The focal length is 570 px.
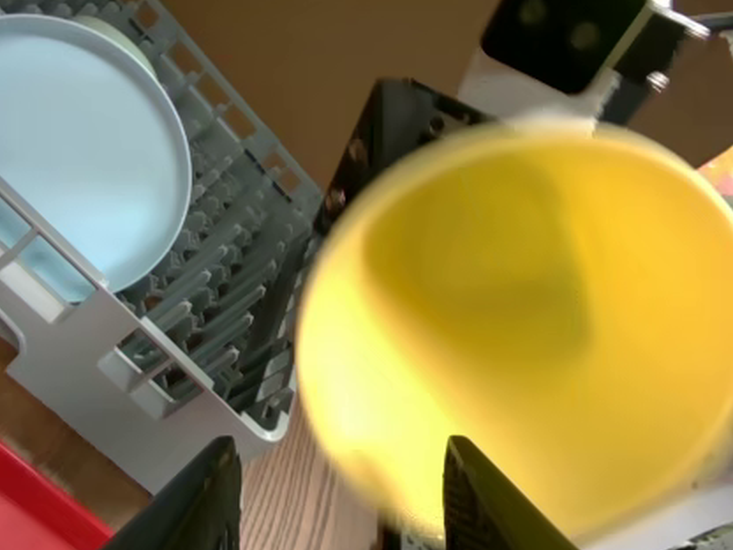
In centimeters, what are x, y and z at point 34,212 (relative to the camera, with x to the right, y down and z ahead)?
(-19.8, -3.7, 33.0)

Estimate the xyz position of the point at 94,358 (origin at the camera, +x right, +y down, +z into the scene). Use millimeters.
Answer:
(-179, 55, 368)

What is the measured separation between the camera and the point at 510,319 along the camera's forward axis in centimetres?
14.4

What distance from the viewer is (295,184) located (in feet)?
2.72

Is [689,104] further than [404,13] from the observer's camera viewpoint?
Yes

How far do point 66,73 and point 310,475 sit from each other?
1.403ft

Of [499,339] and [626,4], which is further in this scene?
[626,4]

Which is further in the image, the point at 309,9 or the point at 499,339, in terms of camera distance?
the point at 309,9

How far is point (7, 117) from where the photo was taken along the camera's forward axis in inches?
13.86

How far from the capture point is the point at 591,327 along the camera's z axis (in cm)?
13.8

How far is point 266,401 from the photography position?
1.477ft

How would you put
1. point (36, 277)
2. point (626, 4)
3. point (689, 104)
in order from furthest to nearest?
point (689, 104)
point (36, 277)
point (626, 4)

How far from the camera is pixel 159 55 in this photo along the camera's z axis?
0.72 metres

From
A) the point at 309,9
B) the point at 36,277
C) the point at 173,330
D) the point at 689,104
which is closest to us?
the point at 36,277

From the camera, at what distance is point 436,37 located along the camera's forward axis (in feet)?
2.53

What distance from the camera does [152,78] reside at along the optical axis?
0.36 metres

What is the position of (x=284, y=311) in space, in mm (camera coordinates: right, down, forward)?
(-84, 37, 584)

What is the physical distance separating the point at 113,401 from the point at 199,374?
0.212 ft

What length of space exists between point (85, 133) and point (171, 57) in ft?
1.40

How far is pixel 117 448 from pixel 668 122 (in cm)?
83.2

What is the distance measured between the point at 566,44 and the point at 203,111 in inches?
25.72

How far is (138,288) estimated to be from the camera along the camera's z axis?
1.640 feet

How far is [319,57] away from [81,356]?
1.808 ft
